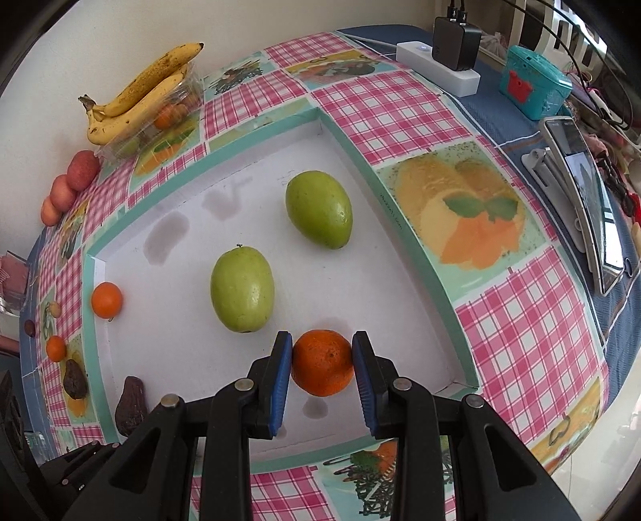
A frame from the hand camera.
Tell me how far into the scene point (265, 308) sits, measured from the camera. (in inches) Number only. 5.3
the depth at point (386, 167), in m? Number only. 0.177
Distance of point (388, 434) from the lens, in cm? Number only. 6.4
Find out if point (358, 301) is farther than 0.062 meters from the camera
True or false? True
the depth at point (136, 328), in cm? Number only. 17.5
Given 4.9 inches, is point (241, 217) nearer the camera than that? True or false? False
